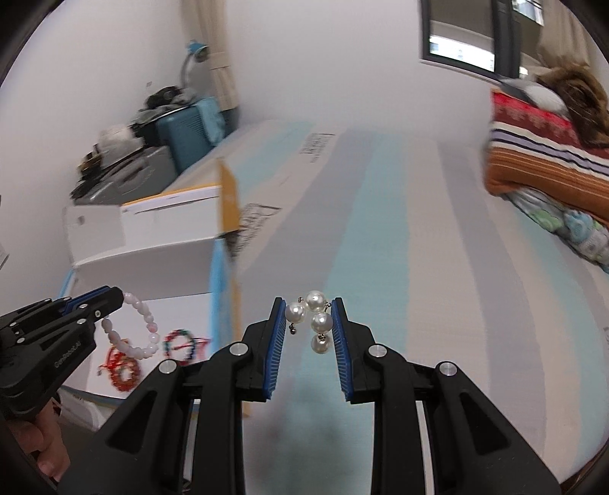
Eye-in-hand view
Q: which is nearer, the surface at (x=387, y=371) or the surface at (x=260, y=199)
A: the surface at (x=387, y=371)
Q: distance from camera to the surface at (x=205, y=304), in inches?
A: 14.7 in
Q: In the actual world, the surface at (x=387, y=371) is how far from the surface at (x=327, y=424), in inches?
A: 9.8 in
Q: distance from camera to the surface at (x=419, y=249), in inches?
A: 18.5 in
